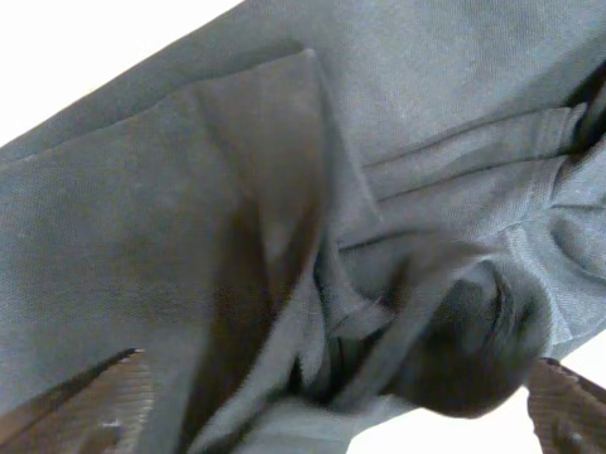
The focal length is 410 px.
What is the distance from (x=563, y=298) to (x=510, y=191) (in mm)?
55

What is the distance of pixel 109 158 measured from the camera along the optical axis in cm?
16.0

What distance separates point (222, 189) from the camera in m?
0.161

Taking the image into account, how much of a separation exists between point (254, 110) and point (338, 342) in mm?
94

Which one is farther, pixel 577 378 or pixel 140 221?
pixel 140 221

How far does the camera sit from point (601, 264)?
0.488ft

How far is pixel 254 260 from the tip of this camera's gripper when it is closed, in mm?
78

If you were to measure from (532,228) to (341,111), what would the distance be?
8.9 cm

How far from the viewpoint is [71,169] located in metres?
0.160

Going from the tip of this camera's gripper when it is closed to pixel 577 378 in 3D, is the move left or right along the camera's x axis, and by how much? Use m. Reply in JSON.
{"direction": "right", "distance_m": 0.045}

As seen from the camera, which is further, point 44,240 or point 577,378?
point 44,240

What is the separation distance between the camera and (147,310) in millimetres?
170

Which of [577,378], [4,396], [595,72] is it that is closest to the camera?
[577,378]

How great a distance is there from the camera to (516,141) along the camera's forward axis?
0.149m

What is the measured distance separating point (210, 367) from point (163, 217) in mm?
65

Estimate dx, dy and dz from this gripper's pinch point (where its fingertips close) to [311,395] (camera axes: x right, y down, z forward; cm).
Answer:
(-0.5, 3.3, 6.8)

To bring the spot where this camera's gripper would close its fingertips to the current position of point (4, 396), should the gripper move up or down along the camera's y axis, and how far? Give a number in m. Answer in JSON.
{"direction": "down", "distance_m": 0.033}

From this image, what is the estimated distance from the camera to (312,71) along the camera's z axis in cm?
14.6

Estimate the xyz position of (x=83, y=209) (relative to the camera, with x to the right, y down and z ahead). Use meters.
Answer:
(-0.083, -0.006, 0.163)

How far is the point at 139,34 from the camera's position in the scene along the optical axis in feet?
0.515

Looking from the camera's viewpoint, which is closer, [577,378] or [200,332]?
[577,378]

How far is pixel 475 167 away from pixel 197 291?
0.397 ft

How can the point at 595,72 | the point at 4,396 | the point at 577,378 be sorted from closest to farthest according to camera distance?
the point at 577,378 → the point at 595,72 → the point at 4,396

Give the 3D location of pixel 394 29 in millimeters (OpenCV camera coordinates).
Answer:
(35, -76, 155)

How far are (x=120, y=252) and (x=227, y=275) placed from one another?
4.2 centimetres

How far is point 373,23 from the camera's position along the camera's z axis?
0.154 metres

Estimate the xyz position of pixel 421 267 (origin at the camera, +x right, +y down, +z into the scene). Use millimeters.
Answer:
(45, 15, 151)
